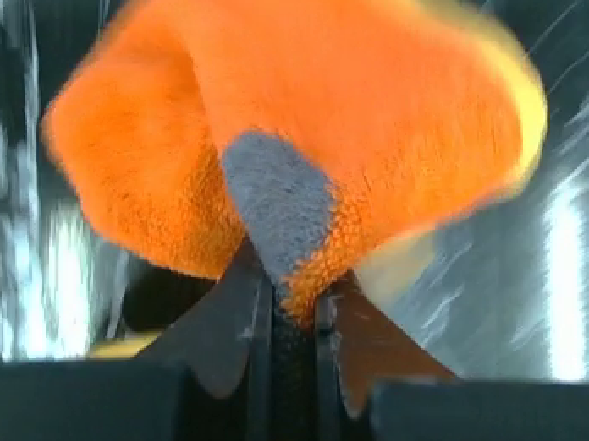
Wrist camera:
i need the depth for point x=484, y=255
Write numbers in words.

Twenty-nine centimetres

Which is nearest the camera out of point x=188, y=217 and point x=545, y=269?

Point x=188, y=217

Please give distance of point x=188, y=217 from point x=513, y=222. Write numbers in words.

Eighteen centimetres

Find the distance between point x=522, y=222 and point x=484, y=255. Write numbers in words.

Two centimetres

